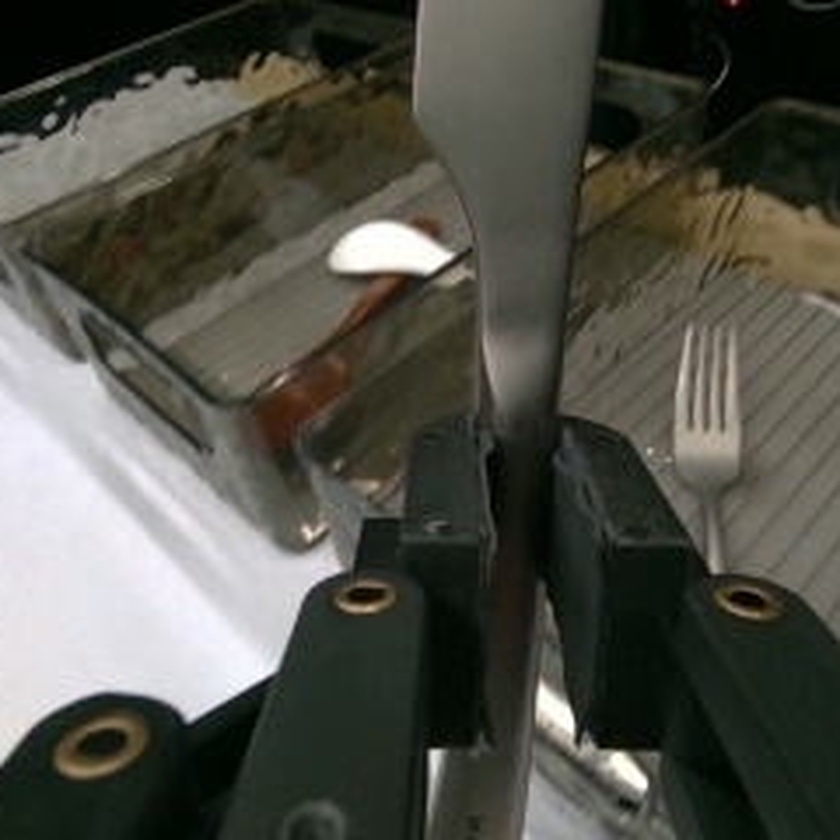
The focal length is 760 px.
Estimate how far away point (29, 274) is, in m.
0.334
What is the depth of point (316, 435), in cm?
20.5
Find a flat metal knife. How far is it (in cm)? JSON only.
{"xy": [509, 194], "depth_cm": 8.8}
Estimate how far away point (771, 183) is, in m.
0.336
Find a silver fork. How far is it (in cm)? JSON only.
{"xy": [708, 411], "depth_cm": 29.5}
